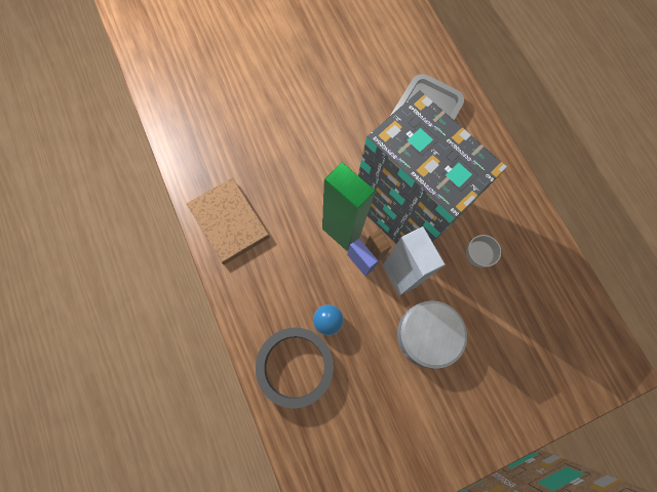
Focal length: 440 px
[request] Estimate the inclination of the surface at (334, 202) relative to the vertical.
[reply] About 0 deg.
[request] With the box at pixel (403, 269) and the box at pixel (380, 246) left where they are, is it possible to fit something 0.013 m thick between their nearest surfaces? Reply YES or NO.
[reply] NO.
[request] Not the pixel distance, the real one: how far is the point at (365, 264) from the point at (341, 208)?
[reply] About 0.104 m.
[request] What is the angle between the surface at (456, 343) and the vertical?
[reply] About 90 deg.
